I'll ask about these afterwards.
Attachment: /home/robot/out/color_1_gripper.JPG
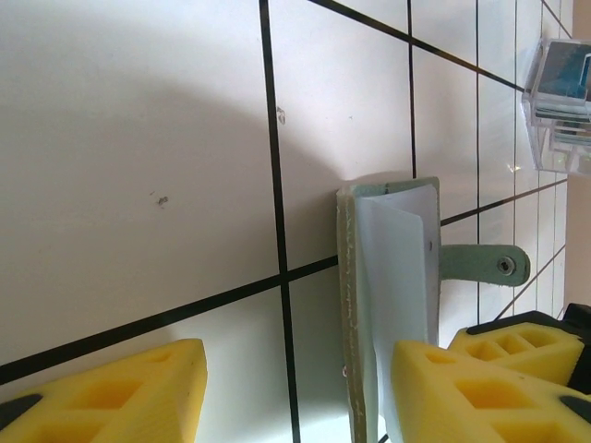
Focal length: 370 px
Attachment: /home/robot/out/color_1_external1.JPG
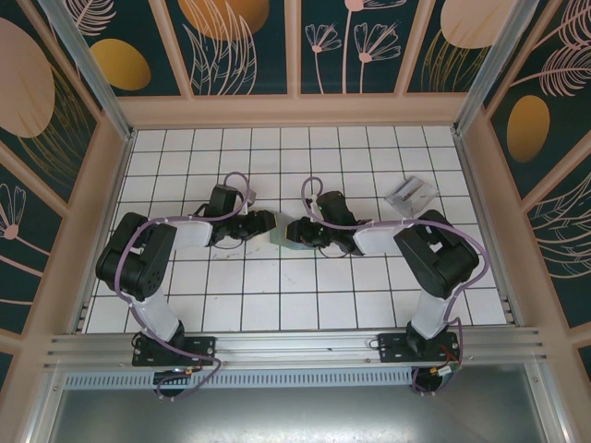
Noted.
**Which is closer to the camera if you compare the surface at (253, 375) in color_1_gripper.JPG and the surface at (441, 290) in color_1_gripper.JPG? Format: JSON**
{"result": "surface at (253, 375) in color_1_gripper.JPG"}

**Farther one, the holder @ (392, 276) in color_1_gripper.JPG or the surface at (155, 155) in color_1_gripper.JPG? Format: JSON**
{"result": "holder @ (392, 276) in color_1_gripper.JPG"}

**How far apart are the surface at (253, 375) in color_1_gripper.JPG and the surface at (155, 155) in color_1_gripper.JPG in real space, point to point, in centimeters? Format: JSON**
{"result_cm": 7.6}

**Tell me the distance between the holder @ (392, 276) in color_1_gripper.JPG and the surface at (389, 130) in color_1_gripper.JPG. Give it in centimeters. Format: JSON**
{"result_cm": 8.3}

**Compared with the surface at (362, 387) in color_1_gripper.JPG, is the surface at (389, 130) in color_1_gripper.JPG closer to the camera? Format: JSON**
{"result": false}

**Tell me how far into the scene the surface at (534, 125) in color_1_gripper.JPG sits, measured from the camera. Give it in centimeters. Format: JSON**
{"result_cm": 36.0}

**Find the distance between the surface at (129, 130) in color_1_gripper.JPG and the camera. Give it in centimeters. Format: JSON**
{"result_cm": 8.9}

